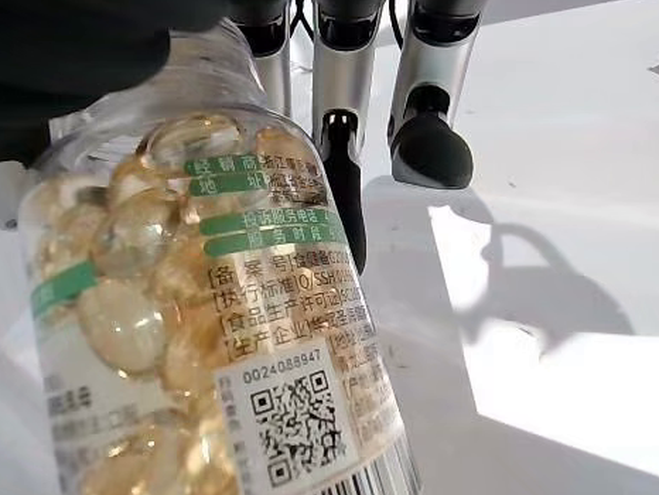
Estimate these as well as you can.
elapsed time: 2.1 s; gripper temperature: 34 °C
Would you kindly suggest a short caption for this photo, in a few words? Robot hand holding bottle of softgels
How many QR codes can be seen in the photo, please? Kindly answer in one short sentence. There is one QR code.
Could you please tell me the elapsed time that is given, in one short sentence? The elapsed time is 2.1 s.
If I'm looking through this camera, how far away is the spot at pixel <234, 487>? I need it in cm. About 6.5 cm.
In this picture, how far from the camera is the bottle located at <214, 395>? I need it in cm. About 6.7 cm.
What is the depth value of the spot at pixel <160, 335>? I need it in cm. About 6.8 cm.
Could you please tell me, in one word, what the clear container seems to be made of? Plastic
